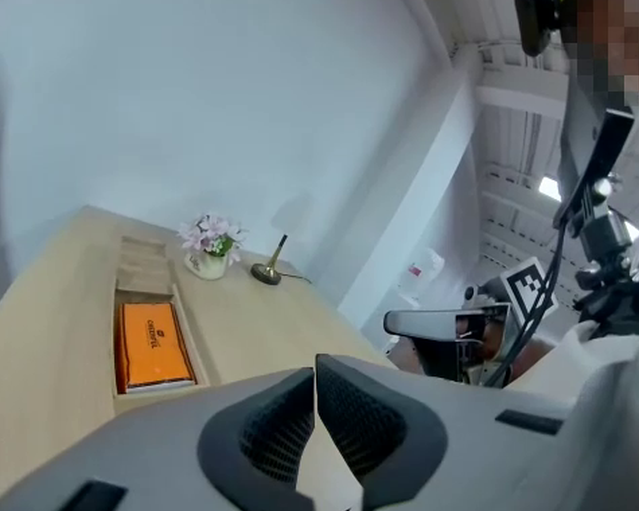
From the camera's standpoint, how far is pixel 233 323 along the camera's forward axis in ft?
1.526

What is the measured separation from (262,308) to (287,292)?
0.652 feet

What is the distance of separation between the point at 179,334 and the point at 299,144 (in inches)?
36.10

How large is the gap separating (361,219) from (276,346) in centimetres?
103.7

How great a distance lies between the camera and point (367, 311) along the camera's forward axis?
154.6 cm

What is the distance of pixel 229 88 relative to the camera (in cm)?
61.0

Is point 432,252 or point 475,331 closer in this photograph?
point 475,331

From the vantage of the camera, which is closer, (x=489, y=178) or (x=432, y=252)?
(x=432, y=252)

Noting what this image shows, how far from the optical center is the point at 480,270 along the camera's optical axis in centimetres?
423.0

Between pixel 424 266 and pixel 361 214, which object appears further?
pixel 424 266

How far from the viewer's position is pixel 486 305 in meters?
0.176

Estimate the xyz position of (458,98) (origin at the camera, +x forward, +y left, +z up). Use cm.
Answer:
(108.8, -99.9, 113.2)

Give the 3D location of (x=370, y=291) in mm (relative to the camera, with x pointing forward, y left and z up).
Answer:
(1438, -372, -259)

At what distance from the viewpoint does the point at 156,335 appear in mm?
223

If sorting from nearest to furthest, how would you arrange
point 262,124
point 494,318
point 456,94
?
point 494,318 → point 262,124 → point 456,94

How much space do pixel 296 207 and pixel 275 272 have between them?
292 millimetres

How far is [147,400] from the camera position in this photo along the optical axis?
150mm

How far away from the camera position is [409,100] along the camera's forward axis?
1.142m

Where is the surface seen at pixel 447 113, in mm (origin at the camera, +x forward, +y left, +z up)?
(1086, -866, 963)

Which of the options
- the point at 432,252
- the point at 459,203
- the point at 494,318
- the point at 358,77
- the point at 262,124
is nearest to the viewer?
the point at 494,318

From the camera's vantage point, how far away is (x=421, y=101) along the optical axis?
1.181 m

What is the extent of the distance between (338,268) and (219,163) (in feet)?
3.084

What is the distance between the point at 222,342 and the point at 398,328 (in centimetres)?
37.1
